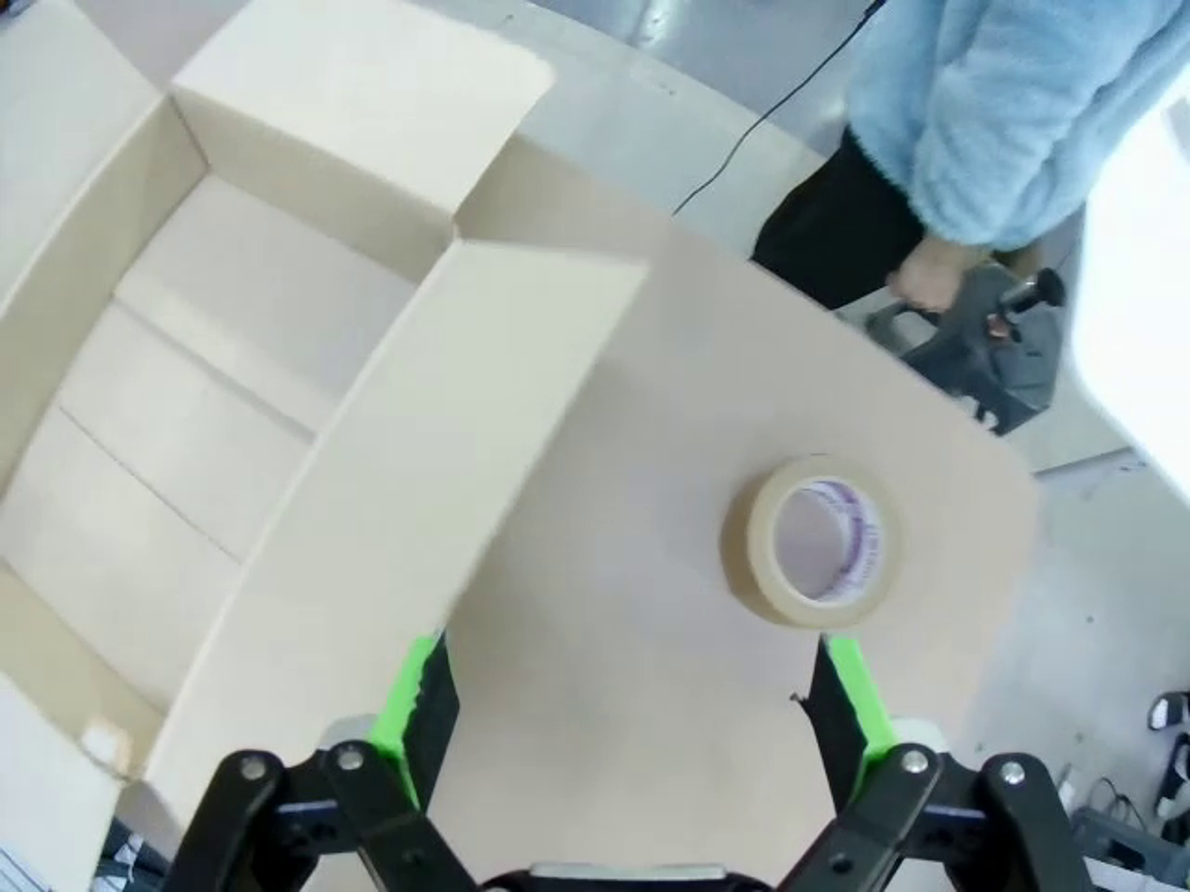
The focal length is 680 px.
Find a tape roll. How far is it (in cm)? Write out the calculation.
Position in the image: (811, 534)
Opposite edges: (811, 458), (811, 627)
Apparent size = 627 - 458 = 169 px
Physical size ≈ 10.3 cm
Distance from the camera = focal length · physical size / apparent size = 680 · 10.3 / 169 = 41.4 cm
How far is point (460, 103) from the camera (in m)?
0.349
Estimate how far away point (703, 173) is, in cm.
145.6
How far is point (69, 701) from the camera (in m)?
0.312
